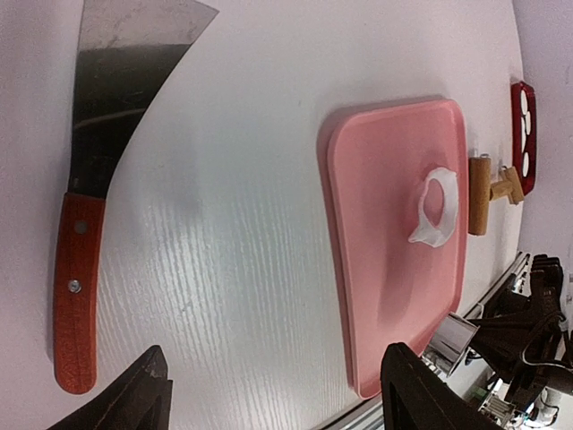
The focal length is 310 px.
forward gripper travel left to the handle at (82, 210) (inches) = 2
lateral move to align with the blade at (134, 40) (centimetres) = left: 8
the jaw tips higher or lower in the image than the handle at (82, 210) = lower
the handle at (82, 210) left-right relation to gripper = left
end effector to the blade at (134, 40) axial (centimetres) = 10
